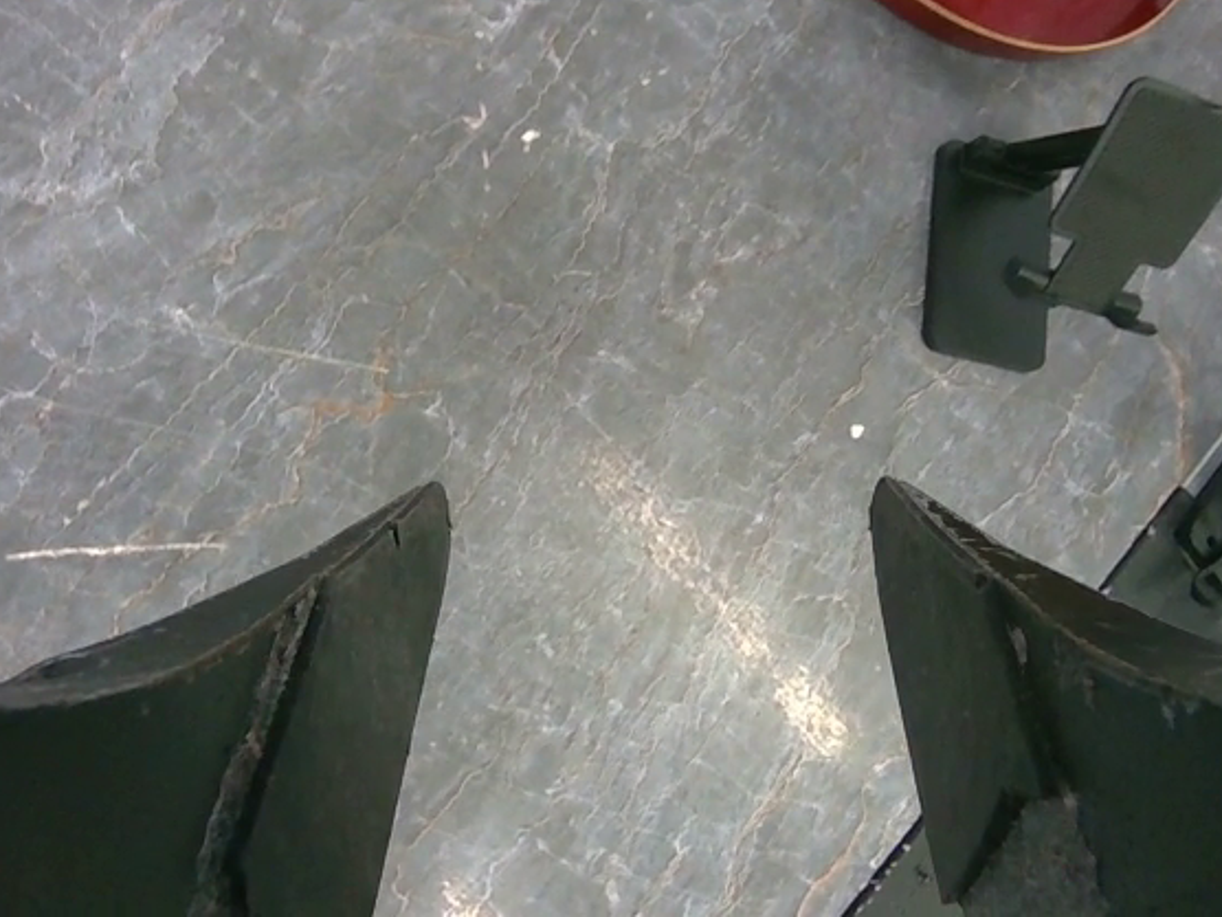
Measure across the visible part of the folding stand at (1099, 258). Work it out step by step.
True span ≈ 9.6 cm
Edge pixels: (1062, 135), (1121, 329)
Apparent span = sqrt((1121 - 1062)^2 + (329 - 135)^2) = 203 px
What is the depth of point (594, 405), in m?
0.374
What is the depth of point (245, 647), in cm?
7.9
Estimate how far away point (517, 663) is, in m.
0.348
